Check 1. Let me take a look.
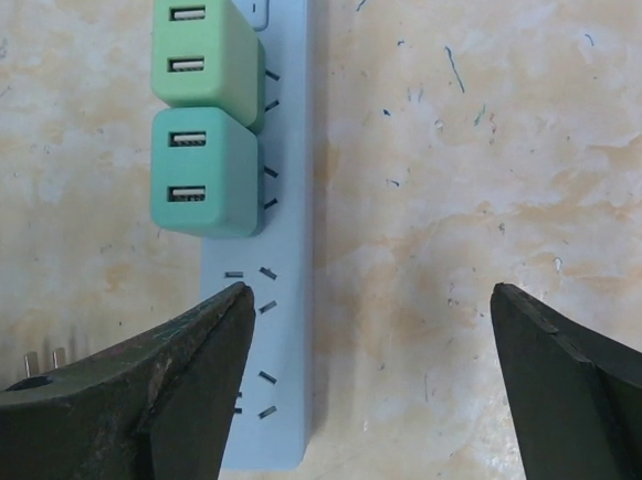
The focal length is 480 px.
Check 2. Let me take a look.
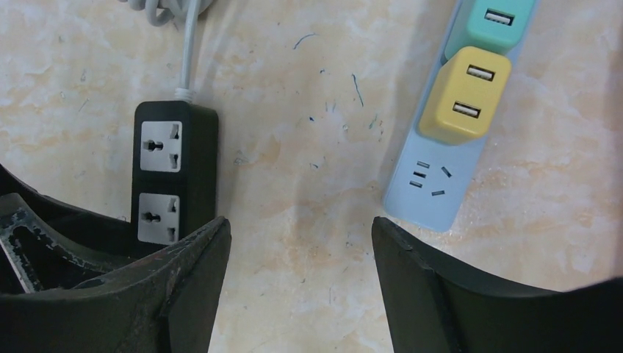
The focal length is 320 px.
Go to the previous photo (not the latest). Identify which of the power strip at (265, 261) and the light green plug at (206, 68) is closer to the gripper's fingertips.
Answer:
power strip
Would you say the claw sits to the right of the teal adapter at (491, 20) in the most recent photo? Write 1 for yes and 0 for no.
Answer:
0
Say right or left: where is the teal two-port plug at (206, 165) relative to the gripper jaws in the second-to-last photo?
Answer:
left
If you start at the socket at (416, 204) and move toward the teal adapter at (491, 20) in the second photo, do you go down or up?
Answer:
up
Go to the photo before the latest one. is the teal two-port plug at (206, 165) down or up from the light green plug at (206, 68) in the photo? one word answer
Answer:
down
